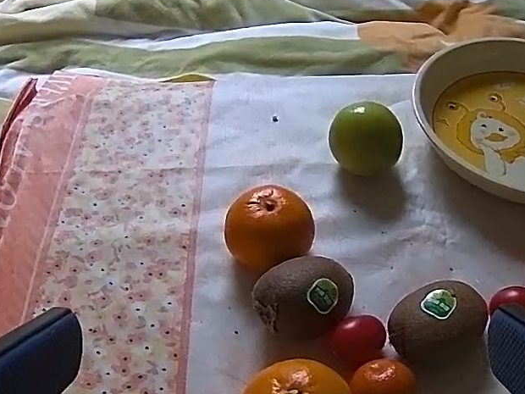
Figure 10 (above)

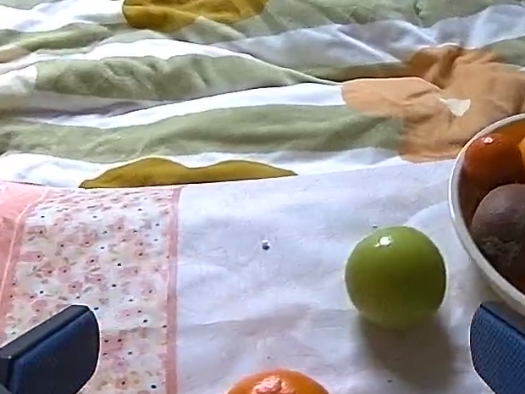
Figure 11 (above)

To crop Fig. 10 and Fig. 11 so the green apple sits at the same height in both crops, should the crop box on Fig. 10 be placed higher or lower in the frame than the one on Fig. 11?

Higher.

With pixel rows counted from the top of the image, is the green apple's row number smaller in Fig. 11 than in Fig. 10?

No.

